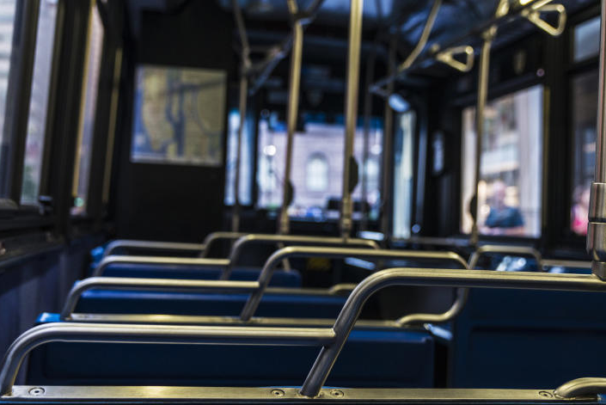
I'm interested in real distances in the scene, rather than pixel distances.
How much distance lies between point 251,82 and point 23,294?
316 centimetres

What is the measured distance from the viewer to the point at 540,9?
253 cm

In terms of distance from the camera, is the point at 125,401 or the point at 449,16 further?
the point at 449,16

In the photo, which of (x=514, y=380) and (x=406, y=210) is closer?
(x=514, y=380)

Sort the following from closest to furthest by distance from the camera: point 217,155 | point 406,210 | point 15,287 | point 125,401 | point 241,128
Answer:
point 125,401
point 15,287
point 241,128
point 217,155
point 406,210

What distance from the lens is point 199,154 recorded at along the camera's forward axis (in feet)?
16.1

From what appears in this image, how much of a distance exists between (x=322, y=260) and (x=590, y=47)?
260 centimetres

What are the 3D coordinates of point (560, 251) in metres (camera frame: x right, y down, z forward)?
(1.80, 0.34, 4.32)

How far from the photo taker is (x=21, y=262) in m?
1.70

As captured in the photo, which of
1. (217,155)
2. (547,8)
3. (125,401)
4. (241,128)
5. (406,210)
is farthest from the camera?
(406,210)

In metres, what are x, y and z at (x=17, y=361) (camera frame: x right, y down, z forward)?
(-0.31, 0.17, 0.68)

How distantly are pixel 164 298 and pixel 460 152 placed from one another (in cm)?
512

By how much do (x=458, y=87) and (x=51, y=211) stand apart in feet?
15.4

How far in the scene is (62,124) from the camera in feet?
8.11

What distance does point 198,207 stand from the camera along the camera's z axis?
4924mm

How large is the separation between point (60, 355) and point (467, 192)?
5.53 metres

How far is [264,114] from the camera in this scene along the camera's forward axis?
6674mm

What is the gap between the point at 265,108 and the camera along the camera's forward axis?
6643 millimetres

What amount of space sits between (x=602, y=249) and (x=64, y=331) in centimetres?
72

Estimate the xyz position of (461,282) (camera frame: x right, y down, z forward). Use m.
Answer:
(0.20, 0.10, 0.79)

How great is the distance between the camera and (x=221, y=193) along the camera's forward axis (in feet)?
16.3

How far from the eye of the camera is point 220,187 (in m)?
4.96

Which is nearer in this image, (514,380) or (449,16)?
(514,380)
